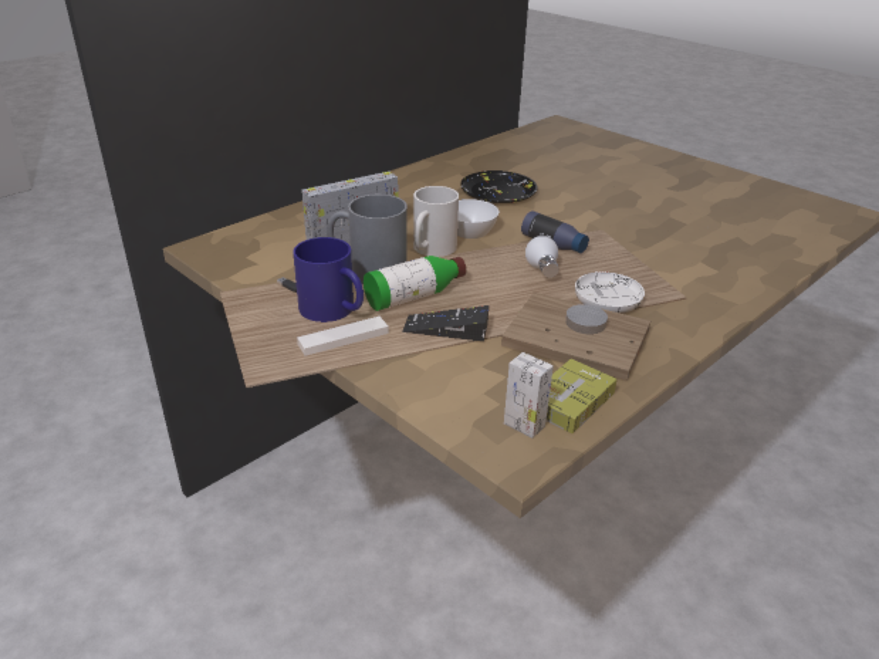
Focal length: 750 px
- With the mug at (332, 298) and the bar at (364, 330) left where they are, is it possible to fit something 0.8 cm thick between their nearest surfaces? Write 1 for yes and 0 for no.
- 1
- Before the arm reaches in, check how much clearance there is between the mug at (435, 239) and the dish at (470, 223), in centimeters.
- 0.8 cm
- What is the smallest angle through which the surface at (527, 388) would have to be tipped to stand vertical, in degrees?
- 0 deg
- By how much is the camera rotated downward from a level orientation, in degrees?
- 34 deg
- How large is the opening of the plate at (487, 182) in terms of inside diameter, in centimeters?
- 13.6 cm
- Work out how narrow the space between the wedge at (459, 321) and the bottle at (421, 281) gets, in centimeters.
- 2.0 cm
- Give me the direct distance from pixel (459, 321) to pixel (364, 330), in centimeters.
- 12.7 cm
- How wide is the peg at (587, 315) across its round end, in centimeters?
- 5.4 cm
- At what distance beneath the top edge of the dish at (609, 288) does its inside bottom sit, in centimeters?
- 1.3 cm
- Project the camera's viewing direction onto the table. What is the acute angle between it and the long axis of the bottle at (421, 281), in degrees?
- 57 deg
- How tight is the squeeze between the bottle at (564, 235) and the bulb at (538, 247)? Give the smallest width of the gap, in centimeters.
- 3.0 cm
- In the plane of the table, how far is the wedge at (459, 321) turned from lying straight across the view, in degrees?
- 10 deg
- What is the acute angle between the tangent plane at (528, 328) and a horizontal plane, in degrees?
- 0 deg
